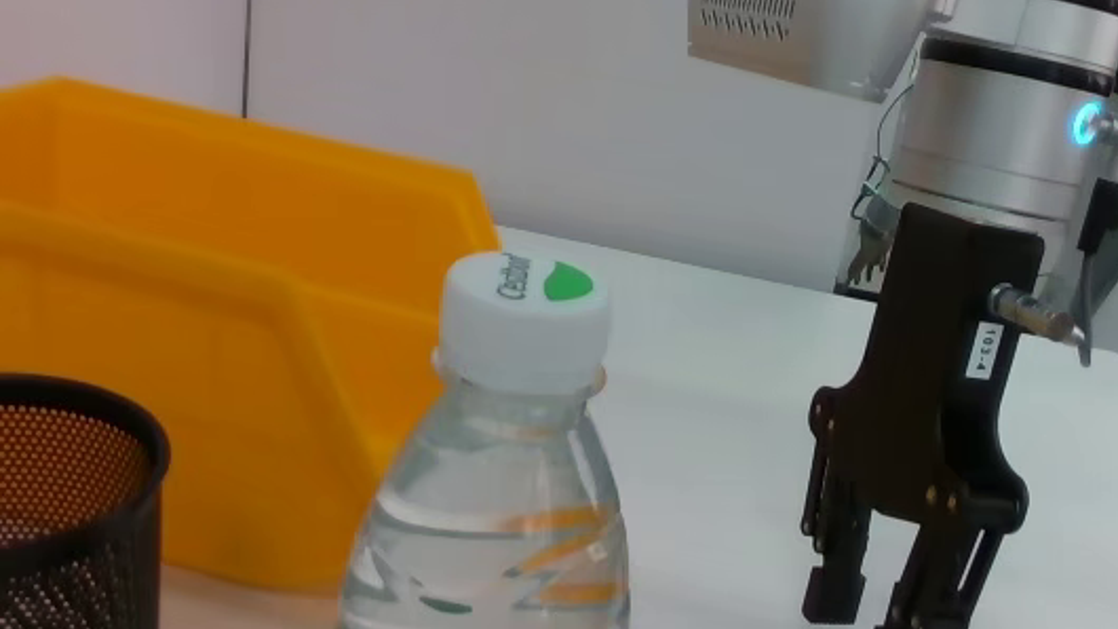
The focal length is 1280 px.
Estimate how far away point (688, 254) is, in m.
0.853
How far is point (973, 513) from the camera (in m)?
0.361
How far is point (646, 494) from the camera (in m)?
0.535
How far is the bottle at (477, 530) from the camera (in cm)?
24.7
